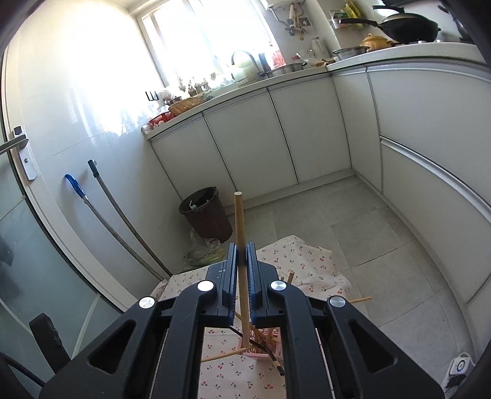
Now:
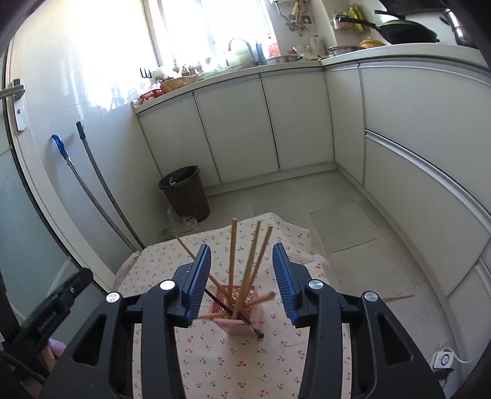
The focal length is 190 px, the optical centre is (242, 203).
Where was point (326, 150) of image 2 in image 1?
[342, 157]
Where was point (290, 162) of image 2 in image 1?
[308, 173]
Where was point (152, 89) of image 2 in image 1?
[161, 112]
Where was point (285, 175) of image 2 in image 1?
[304, 187]
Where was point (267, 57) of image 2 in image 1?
[272, 66]
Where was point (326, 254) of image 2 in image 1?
[349, 270]
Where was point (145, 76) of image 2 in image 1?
[152, 99]
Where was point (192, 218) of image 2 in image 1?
[215, 239]
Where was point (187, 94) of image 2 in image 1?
[197, 115]
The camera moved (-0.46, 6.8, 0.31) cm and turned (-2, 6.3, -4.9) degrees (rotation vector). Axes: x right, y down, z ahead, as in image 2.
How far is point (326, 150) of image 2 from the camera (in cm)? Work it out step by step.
Same point in image 1: (342, 157)
Lens distortion: too large to triangulate
Depth by eye ≈ 114.4 cm
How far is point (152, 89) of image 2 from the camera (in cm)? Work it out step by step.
Same point in image 1: (161, 112)
Lens distortion: too large to triangulate
Depth by eye ≈ 101.5 cm
